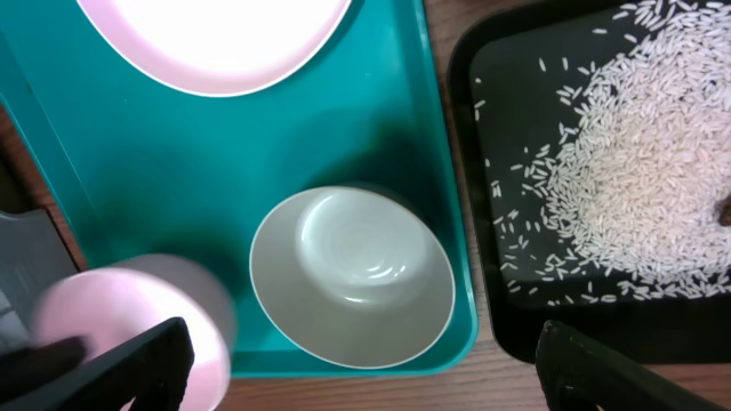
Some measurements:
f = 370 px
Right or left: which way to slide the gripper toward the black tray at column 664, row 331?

The answer is right.

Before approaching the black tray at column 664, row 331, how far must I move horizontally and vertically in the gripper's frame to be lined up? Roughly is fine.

It's 7 in right and 4 in down in the gripper's frame.

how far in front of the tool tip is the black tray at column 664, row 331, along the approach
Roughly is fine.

4 in along the approach axis.

